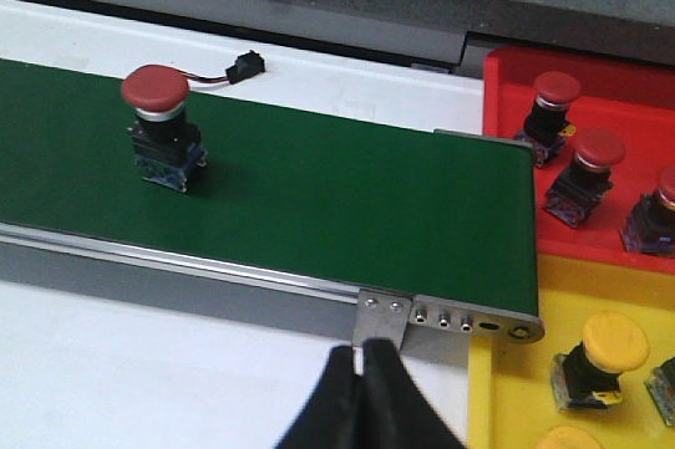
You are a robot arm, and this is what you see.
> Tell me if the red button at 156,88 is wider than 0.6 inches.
yes
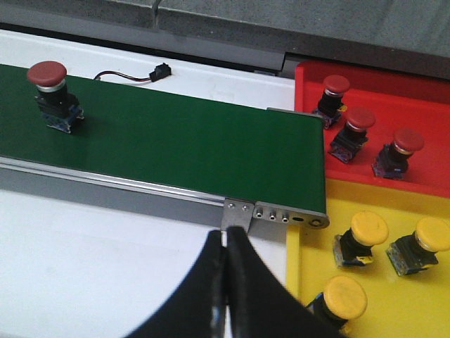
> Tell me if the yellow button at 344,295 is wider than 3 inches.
no
